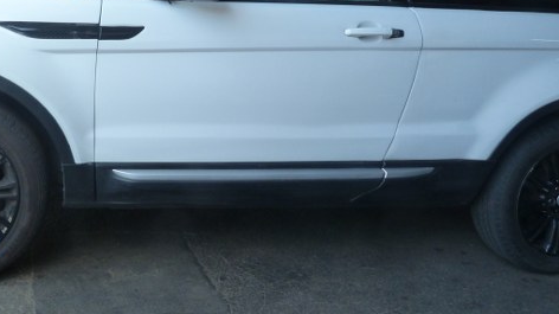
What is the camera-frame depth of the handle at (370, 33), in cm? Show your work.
Edges: (343, 32), (404, 33)
True size across the line of sight ≈ 24.4 cm
Size in pixels = √((404 - 343)² + (33 - 32)²) = 61 px
Focal length ≈ 680 px
Depth = focal length · true size / size in pixels = 680 · 24.4 / 61 = 272.0 cm
